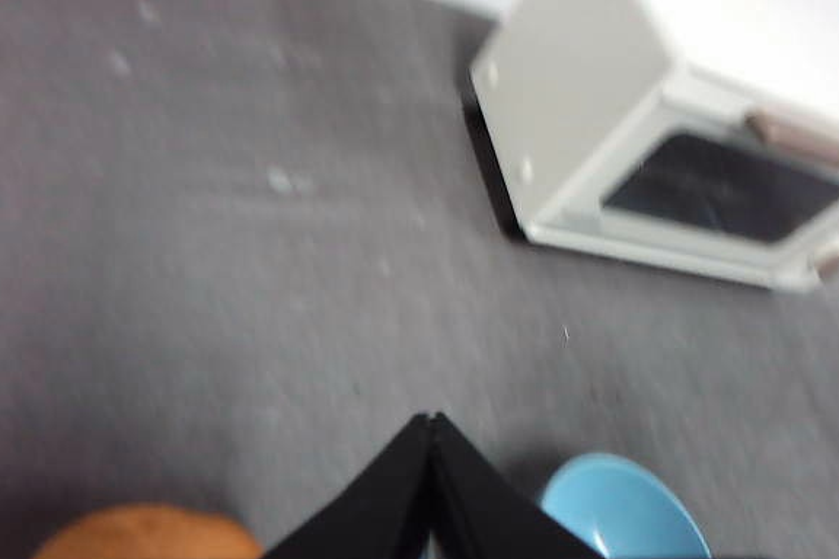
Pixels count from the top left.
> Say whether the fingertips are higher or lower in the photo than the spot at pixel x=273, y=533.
In the photo, the fingertips appear higher than the spot at pixel x=273, y=533.
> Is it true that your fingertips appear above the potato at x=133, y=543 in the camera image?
Yes.
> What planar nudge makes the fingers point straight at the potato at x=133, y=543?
Just 11.2 centimetres left and 10.2 centimetres down.
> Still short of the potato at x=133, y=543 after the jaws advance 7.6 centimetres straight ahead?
yes
